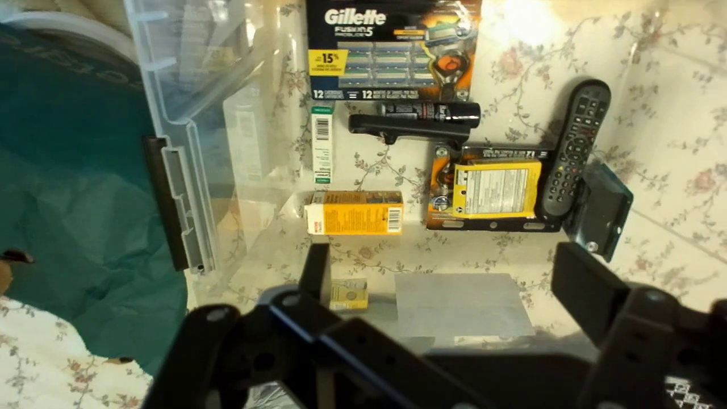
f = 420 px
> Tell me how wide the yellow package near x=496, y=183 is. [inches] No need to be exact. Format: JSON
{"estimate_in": 5}
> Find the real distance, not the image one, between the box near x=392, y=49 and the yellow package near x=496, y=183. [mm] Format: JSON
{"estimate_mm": 226}
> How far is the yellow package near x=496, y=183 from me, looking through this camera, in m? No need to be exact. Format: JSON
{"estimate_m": 0.57}
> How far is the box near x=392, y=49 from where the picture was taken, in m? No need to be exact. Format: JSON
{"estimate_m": 0.51}
